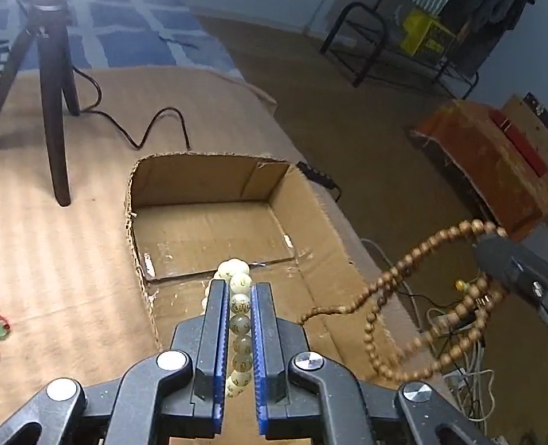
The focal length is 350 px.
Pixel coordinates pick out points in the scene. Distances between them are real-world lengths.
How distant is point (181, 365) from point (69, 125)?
0.369 metres

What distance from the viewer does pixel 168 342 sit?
0.254 m

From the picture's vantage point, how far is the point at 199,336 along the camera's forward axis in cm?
9.1

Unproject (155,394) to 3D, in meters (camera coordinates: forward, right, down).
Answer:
(0.067, -0.025, 0.038)

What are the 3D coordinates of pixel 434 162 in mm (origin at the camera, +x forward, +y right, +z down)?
(1539, 764, -270)

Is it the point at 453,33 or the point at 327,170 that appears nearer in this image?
the point at 327,170

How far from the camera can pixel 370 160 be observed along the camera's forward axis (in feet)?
4.202

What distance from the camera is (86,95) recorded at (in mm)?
380

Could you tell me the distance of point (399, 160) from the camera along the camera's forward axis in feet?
4.579

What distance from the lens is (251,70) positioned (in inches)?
52.85

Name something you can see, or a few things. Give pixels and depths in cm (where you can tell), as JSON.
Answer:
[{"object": "necklace", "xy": [408, 299]}, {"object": "cardboard box", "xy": [225, 253]}, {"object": "tan bed cover", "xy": [7, 242], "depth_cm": 23.7}, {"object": "pale bead bracelet", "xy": [238, 328]}]

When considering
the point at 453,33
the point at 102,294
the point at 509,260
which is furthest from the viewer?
the point at 453,33

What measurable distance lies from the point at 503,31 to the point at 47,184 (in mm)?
2600

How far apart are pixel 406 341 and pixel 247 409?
218 mm

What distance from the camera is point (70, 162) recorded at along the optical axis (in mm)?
318

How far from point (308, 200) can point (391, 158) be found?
114.4 centimetres

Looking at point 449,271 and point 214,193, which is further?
point 449,271

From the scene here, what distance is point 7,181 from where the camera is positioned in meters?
0.267
